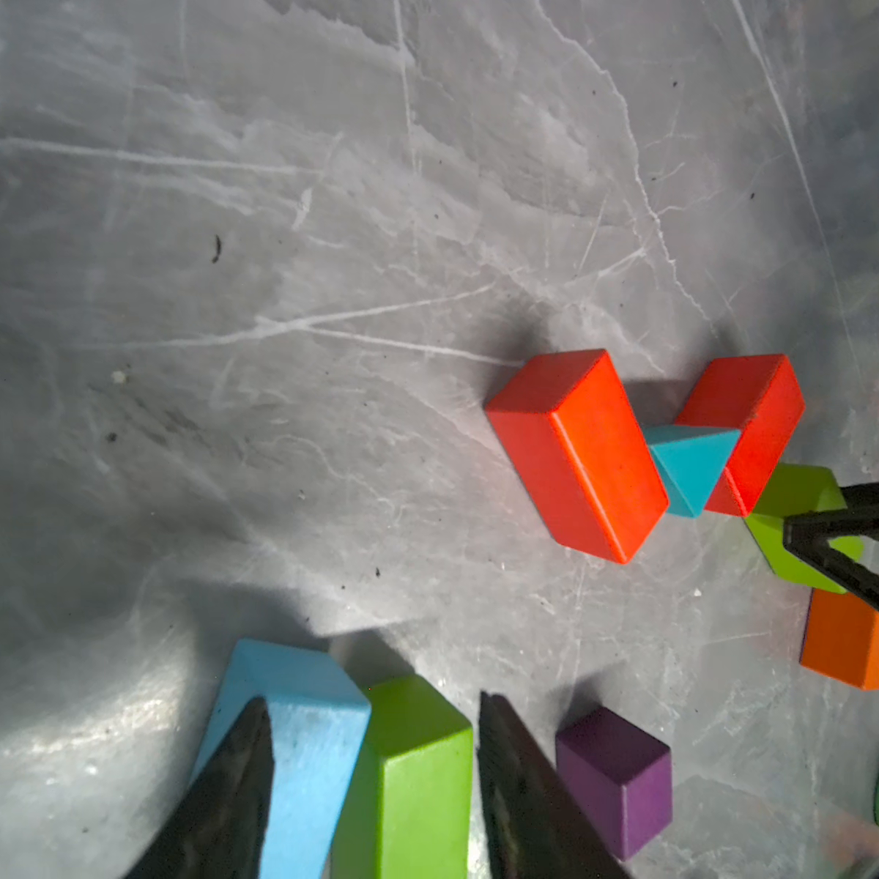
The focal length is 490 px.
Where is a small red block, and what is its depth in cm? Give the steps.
Location: (567, 428)
Edge pixels: (533, 358), (636, 550)
Size in pixels = sqrt((636 - 533)^2 + (550 - 358)^2) = 218 px
Physical size ≈ 6.7 cm
Distance from the camera = focal length * physical size / size in pixels = 490 * 6.7 / 218 = 15.1 cm
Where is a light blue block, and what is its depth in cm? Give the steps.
Location: (689, 453)
Edge pixels: (685, 515), (692, 426)
Size in pixels = sqrt((692 - 685)^2 + (515 - 426)^2) = 89 px
Physical size ≈ 3.0 cm
Distance from the camera = focal length * physical size / size in pixels = 490 * 3.0 / 89 = 16.5 cm
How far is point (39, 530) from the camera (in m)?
0.106
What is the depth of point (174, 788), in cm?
12.3
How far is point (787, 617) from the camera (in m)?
0.280
